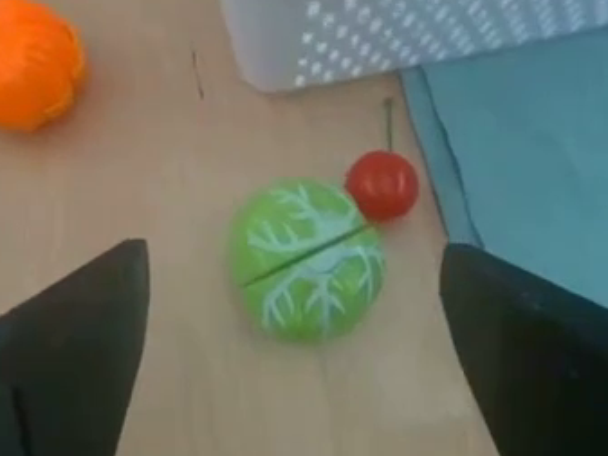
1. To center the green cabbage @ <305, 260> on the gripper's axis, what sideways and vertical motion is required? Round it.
It's 1 cm right and 3 cm down.
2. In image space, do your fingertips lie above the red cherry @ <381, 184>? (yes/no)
No.
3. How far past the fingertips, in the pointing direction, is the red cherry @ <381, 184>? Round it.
Approx. 9 cm.
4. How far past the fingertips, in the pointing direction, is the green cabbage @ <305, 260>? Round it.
Approx. 6 cm.
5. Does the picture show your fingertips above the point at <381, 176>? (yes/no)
No.
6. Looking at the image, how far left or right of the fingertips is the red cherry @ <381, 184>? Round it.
It comes to 4 cm right.
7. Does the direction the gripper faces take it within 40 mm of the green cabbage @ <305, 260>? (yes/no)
Yes
